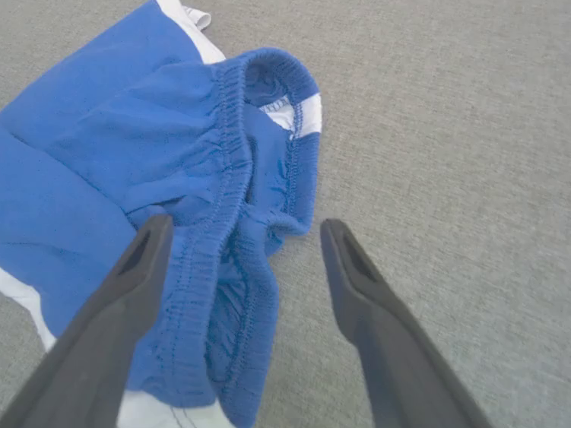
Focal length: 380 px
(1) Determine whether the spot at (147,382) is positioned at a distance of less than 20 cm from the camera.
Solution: yes
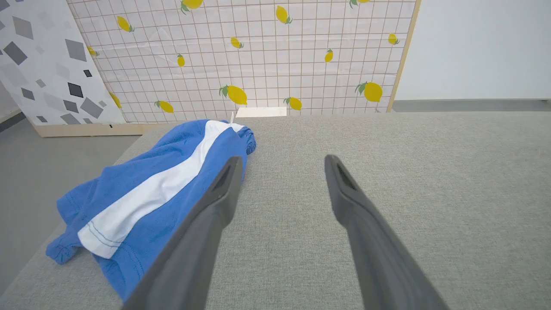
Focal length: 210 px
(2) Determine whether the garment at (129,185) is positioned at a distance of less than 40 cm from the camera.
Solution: yes
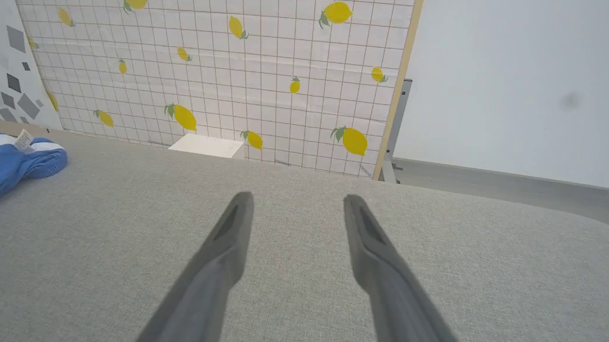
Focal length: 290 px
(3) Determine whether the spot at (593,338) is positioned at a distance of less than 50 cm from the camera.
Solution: yes
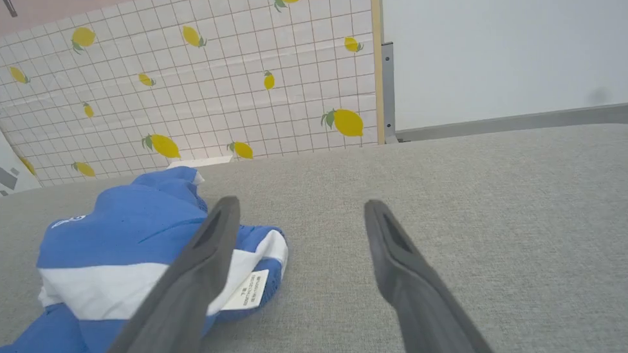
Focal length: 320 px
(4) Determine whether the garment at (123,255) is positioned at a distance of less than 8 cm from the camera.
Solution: no
